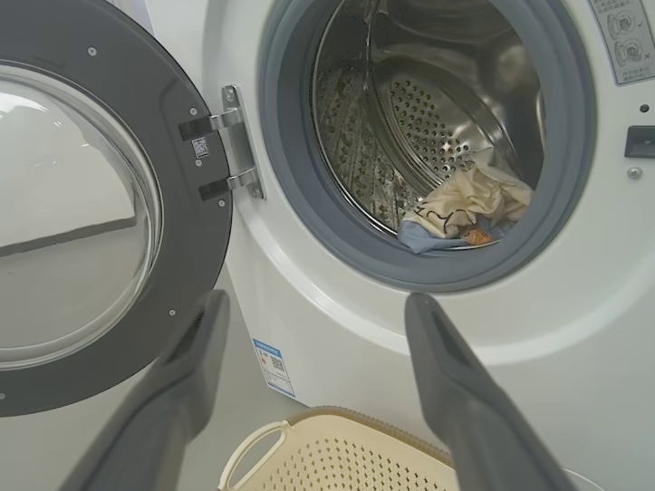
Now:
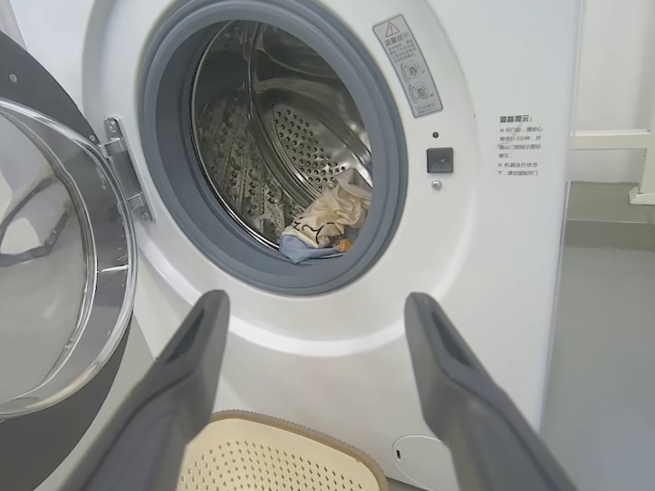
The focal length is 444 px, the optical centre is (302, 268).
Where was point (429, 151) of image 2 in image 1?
[632, 129]
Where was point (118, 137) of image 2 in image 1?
[235, 106]
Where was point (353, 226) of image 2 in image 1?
[490, 216]
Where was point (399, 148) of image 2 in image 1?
[587, 123]
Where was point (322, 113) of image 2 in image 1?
[448, 84]
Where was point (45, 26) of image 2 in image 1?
out of view
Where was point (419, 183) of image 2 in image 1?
[608, 169]
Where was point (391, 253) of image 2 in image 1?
[553, 251]
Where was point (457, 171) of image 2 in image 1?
out of view
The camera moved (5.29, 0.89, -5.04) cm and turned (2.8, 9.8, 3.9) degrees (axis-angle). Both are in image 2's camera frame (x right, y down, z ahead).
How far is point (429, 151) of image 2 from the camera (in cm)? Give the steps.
Same point in image 1: (632, 129)
Lens distortion: too large to triangulate
Estimated depth ≈ 38.0 cm
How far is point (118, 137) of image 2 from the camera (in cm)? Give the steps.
Same point in image 1: (235, 106)
Lens distortion: small
Corrected for the turn = (235, 106) rotated by (-2.8, -9.8, -3.9) degrees = (146, 131)
Disparity in x = 146 - 118 = 28 px
Pixels from centre = 146 - 302 = -156 px
Depth = (focal length × move right - pixels from centre × move ahead) / disparity = (444 × 5.29 - (-156) × (-5.04)) / 28 = (2348.76 - 786.24) / 28 = 1562.52 / 28 = 55.8 cm
